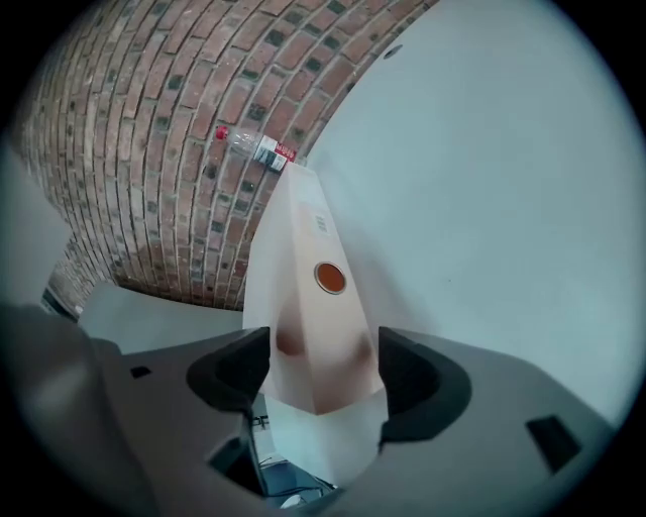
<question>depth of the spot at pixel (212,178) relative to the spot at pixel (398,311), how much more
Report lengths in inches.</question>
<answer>9.3 in</answer>
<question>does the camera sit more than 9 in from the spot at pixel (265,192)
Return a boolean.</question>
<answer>true</answer>
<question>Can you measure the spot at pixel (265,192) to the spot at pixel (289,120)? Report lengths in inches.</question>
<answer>8.3 in</answer>
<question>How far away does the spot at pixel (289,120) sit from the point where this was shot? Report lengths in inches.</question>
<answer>12.1 in</answer>
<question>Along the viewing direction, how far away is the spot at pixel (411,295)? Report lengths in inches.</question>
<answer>4.1 in</answer>
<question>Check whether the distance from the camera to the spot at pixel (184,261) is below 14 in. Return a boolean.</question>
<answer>false</answer>
